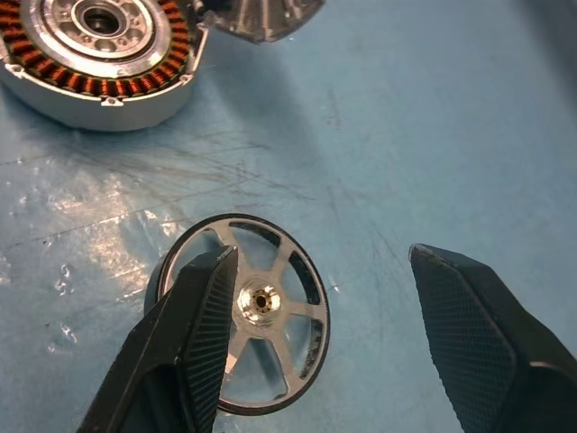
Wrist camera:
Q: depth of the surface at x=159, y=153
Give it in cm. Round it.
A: 19 cm
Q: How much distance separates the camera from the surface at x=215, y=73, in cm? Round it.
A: 21 cm
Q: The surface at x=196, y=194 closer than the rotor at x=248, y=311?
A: no
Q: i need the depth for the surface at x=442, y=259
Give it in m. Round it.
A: 0.09 m
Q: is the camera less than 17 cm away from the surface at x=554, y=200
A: no
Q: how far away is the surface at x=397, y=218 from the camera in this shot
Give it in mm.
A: 242 mm
